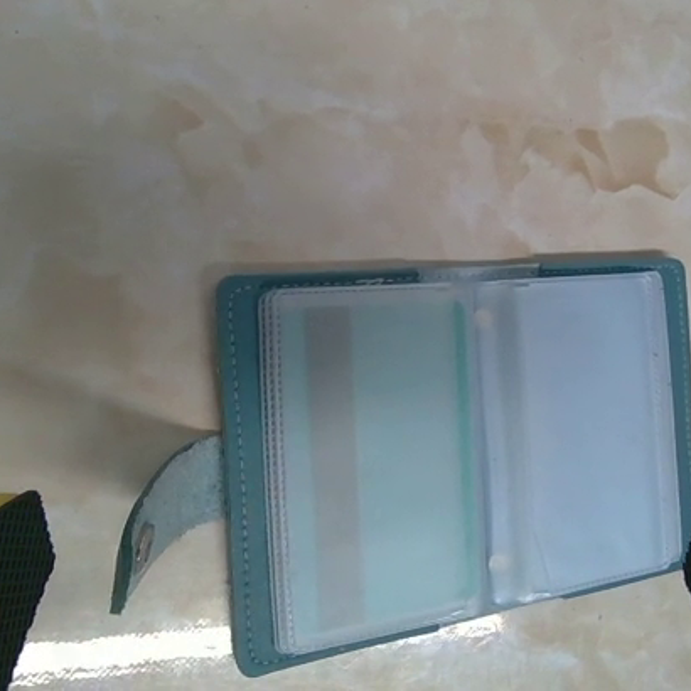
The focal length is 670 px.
[request] Would you need to subtract from the card holder seen at (452, 457)'s x-coordinate to reach the centre's x?
A. yes B. no
[reply] A. yes
[request] Suppose I mirror this picture across its horizontal axis. Would the card holder seen at (452, 457) then appear on the right or left?
A. right B. left
[reply] A. right
